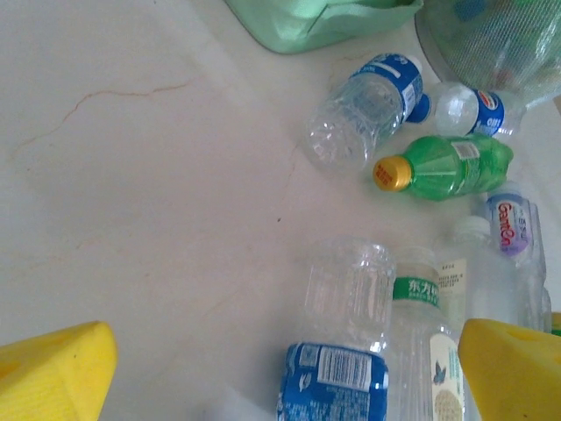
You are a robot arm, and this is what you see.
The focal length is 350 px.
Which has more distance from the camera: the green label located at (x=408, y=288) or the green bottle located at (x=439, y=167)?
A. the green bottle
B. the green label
A.
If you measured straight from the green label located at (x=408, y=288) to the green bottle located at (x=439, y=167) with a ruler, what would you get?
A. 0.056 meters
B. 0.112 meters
B.
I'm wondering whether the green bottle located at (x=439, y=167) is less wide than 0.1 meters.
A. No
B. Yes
B.
